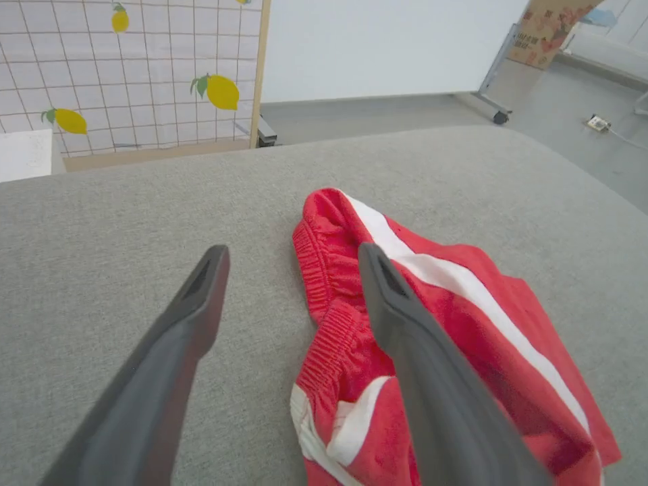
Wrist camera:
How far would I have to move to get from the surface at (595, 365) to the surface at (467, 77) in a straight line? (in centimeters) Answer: approximately 145.2 cm
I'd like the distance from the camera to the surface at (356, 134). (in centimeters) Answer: approximately 118.7 cm
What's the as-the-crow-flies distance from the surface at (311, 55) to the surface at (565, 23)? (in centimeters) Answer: approximately 227.0 cm
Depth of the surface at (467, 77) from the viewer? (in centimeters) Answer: approximately 141.7 cm
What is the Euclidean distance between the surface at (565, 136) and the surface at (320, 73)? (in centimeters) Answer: approximately 134.6 cm
